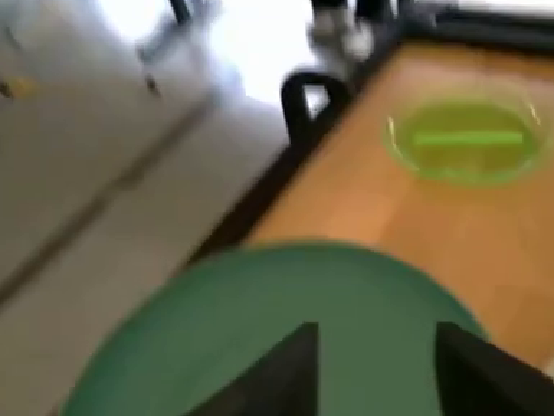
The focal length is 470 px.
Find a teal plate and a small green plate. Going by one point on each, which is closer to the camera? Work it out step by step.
Teal plate: pixel (228, 310), depth ≈ 32.7 cm
Small green plate: pixel (466, 140), depth ≈ 42.4 cm
Depths: 32.7 < 42.4
Answer: teal plate
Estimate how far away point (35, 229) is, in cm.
162.6
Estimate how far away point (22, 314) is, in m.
1.389
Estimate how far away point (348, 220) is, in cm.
38.0
